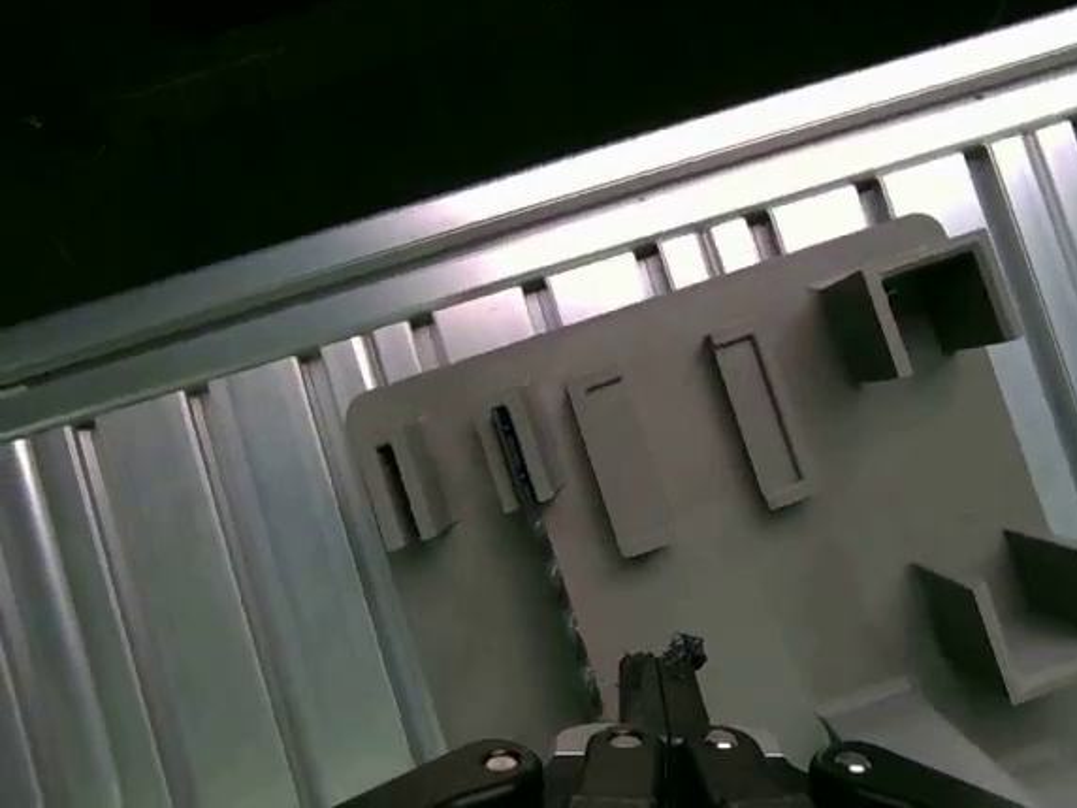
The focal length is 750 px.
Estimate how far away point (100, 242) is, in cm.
102.0
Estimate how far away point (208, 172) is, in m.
1.021
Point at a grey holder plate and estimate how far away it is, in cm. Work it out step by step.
Position in the image: (772, 454)
Edges: (436, 699), (1037, 502)
Apparent size = √((1037 − 436)² + (699 − 502)²) = 632 px
Real size ≈ 20.5 cm
Depth = focal length × real size / apparent size = 750 × 20.5 / 632 = 24.3 cm
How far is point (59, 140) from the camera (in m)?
1.020
